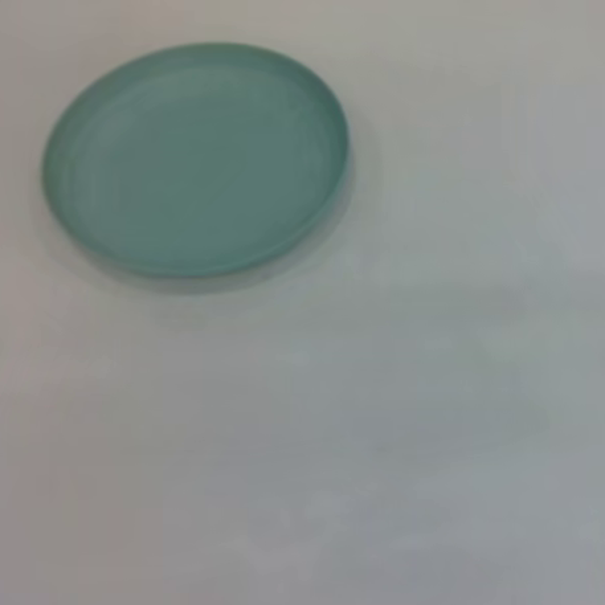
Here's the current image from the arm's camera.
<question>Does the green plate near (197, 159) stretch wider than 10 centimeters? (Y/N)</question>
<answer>Y</answer>
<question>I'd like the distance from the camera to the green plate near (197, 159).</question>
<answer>56.1 centimeters</answer>
